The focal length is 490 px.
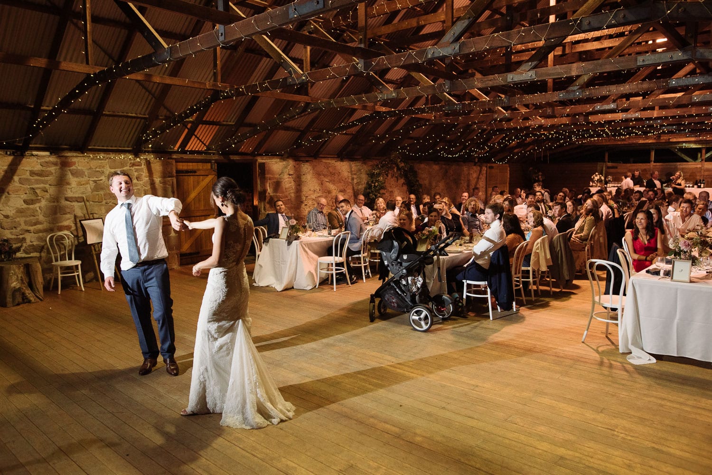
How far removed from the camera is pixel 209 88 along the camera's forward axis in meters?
7.55

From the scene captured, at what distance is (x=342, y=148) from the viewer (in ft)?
42.7

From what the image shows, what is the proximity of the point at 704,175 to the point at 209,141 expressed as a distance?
1896 cm

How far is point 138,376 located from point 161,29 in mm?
5728

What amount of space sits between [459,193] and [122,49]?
44.3 ft

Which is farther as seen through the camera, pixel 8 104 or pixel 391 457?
pixel 8 104

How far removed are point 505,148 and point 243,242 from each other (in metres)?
18.4

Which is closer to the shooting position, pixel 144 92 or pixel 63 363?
pixel 63 363

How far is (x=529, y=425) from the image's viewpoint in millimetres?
3311

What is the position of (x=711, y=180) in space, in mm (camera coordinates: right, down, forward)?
(13800, -2222, 19016)

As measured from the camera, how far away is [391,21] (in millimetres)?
9852

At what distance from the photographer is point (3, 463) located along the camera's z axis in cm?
292

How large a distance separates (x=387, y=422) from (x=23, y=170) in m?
7.37

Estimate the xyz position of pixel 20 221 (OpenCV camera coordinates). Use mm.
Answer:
(-5319, -260, 7766)

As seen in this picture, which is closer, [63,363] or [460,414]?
[460,414]

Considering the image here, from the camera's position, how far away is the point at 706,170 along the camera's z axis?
750 inches

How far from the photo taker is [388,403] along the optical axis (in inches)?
144

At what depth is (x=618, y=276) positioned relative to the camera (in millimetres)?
5656

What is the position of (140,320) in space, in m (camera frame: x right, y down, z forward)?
(-1.84, 0.71, 4.18)

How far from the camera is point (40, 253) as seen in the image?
8.00 meters

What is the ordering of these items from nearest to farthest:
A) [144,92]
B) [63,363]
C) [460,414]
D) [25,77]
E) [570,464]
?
[570,464] → [460,414] → [63,363] → [25,77] → [144,92]

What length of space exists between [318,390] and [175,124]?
6270mm

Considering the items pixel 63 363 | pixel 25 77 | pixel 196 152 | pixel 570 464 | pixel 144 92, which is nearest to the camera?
pixel 570 464
